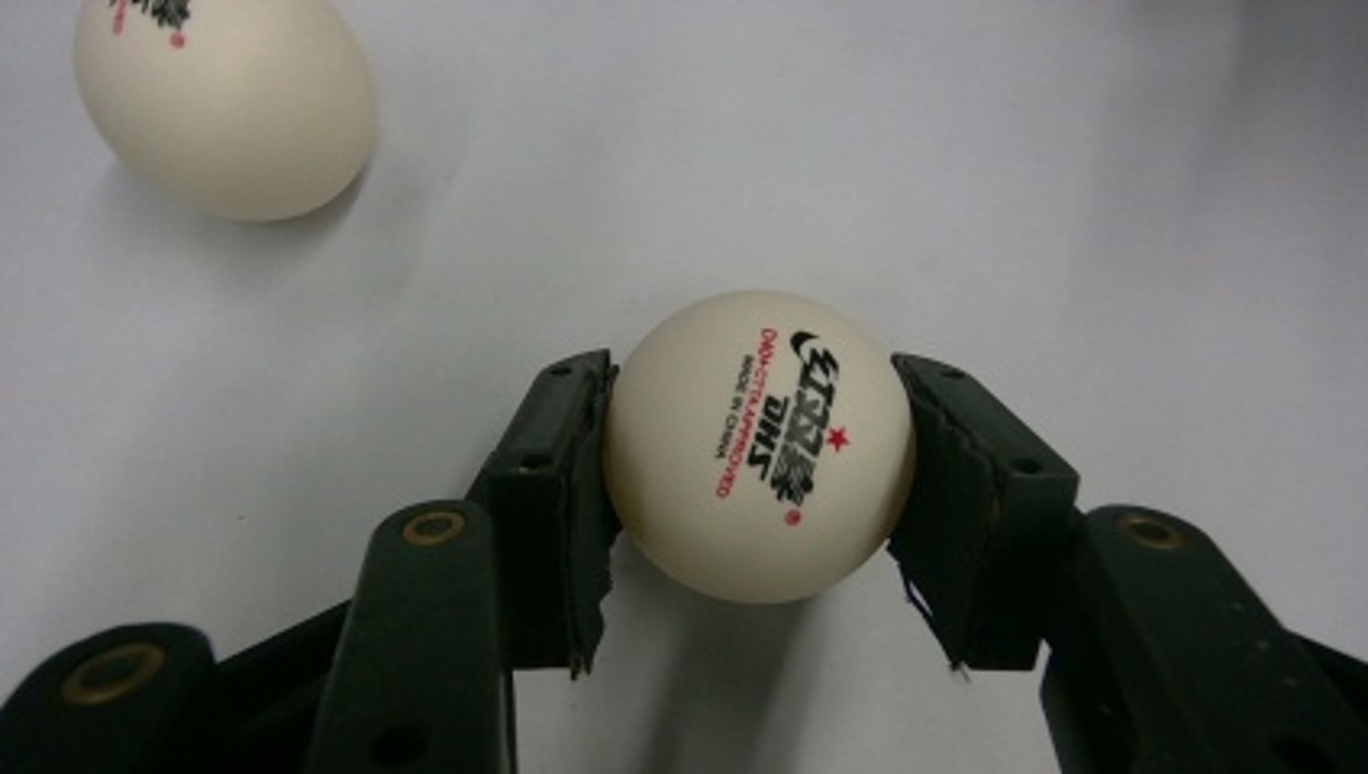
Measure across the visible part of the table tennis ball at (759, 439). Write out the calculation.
Actual size ~ 3.2 cm
Opposite edges: (759, 291), (759, 601)
Size in pixels = 601 - 291 = 310 px
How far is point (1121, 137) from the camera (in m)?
0.148
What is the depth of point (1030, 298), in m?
0.135
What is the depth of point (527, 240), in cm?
12.9
